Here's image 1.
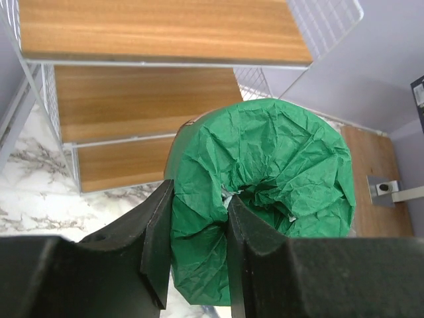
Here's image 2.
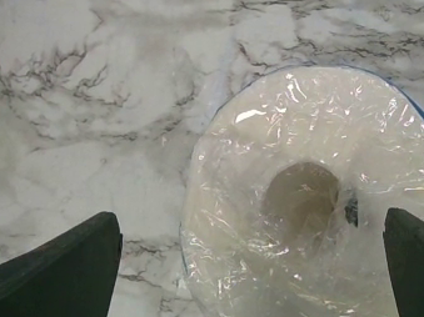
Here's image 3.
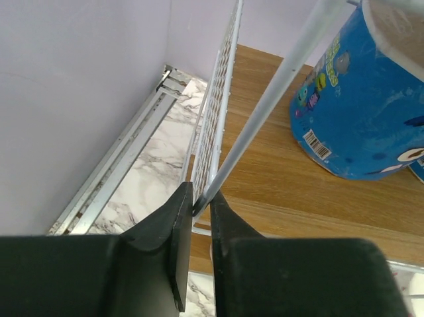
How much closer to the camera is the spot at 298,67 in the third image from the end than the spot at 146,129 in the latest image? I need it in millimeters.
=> 193 millimeters.
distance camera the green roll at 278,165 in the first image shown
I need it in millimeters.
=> Roughly 128 millimeters.
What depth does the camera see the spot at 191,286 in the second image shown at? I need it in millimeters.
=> Roughly 199 millimeters.
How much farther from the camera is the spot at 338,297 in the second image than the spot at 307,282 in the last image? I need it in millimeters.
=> 137 millimeters.
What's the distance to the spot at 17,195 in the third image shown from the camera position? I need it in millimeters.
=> Roughly 292 millimeters.
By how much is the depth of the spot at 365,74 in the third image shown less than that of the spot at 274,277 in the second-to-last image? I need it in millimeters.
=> 29 millimeters.
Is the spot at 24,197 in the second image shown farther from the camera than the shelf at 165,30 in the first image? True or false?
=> True.
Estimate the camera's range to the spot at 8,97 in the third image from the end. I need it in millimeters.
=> Roughly 571 millimeters.
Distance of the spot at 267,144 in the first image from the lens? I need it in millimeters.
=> Roughly 126 millimeters.
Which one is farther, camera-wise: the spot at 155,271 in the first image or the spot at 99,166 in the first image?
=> The spot at 99,166 in the first image.
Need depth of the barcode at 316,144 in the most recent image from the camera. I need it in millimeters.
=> Roughly 204 millimeters.
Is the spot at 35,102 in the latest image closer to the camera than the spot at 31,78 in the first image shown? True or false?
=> False.
